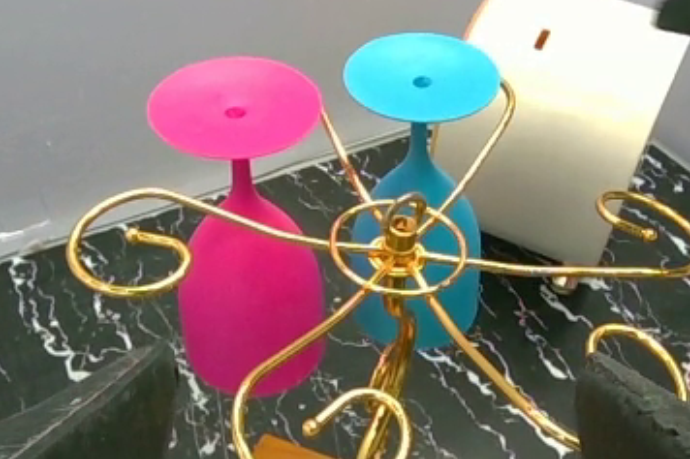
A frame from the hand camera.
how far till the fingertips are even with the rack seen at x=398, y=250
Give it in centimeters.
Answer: 12.2 cm
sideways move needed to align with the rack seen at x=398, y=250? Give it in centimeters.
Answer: right 0.8 cm
